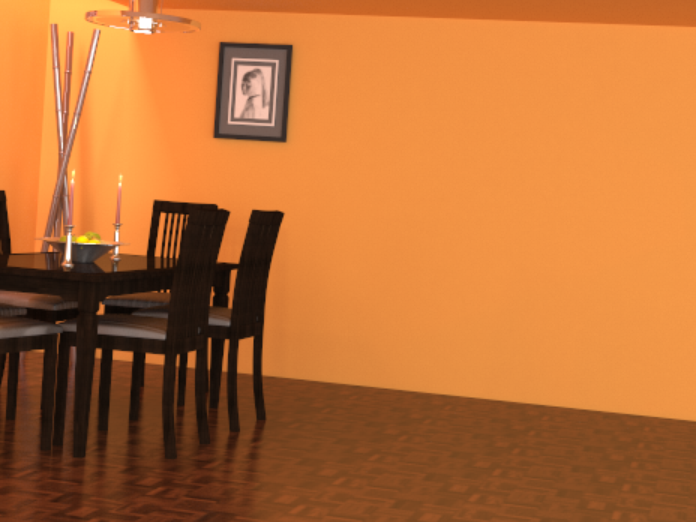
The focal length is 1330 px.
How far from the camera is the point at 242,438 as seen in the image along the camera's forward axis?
4.67 metres

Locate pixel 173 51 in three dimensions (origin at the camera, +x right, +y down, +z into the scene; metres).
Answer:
(-0.84, -1.01, 6.40)

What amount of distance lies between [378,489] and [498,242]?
2223 mm

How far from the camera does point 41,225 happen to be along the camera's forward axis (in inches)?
260

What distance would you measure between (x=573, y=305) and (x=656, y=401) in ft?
1.81

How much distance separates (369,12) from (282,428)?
2.10 meters

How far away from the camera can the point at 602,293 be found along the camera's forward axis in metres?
5.88

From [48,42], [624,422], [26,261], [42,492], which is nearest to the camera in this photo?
[42,492]

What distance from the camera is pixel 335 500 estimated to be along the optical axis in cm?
382

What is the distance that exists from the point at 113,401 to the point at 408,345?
1476 millimetres

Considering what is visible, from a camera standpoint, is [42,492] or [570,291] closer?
[42,492]

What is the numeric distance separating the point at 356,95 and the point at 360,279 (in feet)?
2.81

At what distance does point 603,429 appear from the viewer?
5389 mm

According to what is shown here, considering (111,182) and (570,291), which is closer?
(570,291)

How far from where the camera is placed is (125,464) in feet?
13.5

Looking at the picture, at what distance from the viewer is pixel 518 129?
596 centimetres

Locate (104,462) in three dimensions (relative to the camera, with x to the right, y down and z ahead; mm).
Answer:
(-750, 621, 4129)

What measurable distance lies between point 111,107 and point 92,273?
2494 millimetres

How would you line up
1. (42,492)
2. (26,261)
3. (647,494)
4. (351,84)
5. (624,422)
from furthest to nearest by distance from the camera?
(351,84) → (624,422) → (26,261) → (647,494) → (42,492)

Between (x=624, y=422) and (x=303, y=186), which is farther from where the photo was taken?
(x=303, y=186)

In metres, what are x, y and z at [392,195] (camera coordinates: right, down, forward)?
(0.20, -0.30, 6.13)

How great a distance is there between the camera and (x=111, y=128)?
6.50 m

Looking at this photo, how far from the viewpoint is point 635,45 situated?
5.81m
